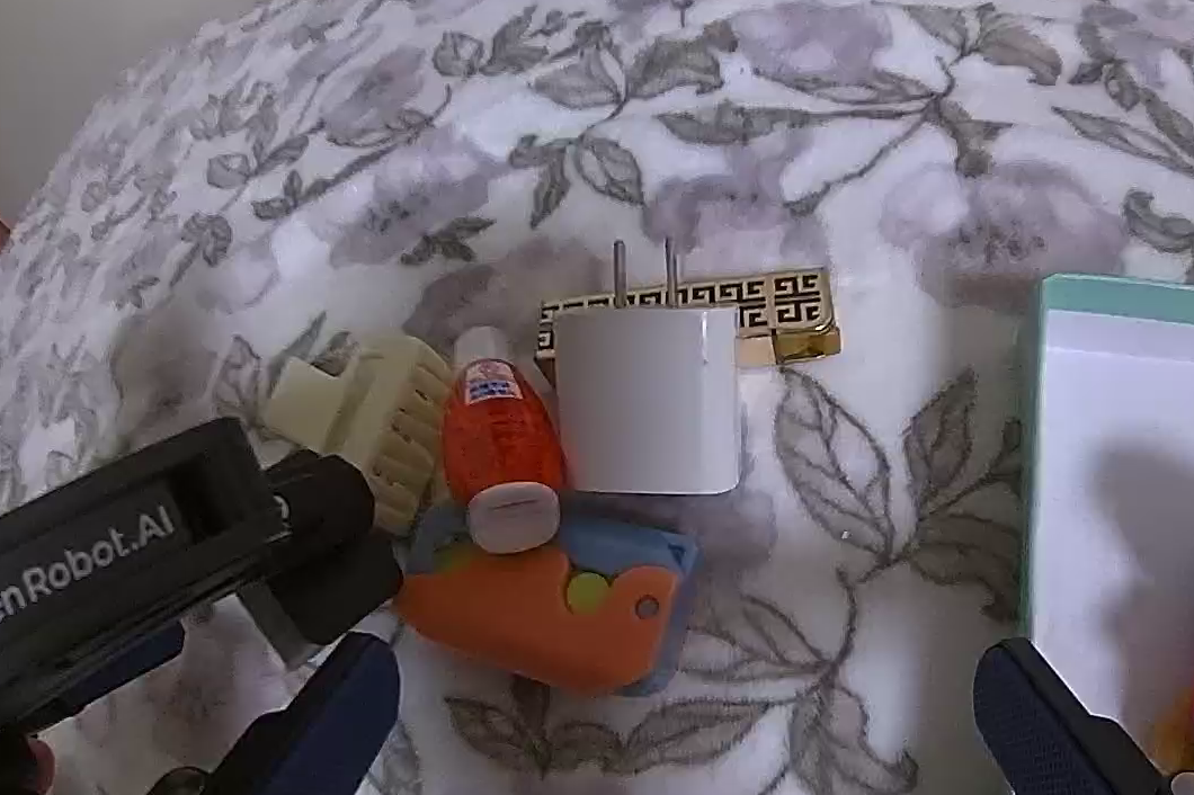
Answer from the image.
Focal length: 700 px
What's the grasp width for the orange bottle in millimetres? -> 27 millimeters
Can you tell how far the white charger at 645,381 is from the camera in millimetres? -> 152 millimeters
